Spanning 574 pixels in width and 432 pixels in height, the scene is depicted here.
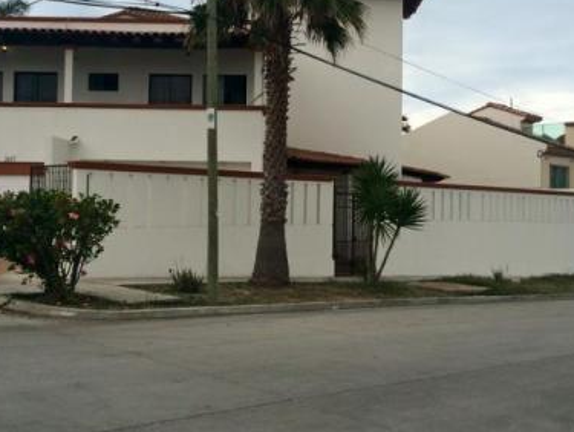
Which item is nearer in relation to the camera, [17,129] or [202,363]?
[202,363]

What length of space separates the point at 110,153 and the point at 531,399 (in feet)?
58.8

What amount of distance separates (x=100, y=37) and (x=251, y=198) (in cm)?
724

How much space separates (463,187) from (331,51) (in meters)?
9.23

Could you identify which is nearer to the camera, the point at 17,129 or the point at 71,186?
the point at 71,186

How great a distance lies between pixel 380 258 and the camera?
25098mm

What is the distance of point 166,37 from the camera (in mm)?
24856

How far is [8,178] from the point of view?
24.8 m

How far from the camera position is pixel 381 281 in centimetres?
2313

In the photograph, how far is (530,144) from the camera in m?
39.4

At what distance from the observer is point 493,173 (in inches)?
1597

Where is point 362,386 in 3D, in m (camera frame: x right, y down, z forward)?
(0.78, 1.77, 9.01)

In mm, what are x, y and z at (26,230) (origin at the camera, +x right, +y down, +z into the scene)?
(-4594, 256, 15062)

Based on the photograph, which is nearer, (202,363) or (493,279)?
(202,363)

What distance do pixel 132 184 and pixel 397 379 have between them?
1127 centimetres

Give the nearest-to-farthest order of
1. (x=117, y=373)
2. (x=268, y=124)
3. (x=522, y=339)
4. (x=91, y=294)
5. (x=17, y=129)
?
(x=117, y=373)
(x=522, y=339)
(x=91, y=294)
(x=268, y=124)
(x=17, y=129)

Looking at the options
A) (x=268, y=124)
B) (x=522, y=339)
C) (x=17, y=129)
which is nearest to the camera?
(x=522, y=339)

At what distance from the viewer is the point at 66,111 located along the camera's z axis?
80.6 feet

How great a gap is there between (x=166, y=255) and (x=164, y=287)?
1.76m

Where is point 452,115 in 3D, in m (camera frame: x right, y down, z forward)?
(8.08, -4.91, 41.90)

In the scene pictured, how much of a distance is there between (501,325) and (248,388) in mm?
7732

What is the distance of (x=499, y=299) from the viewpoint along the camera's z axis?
2265 centimetres

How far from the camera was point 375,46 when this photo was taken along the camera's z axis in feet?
101
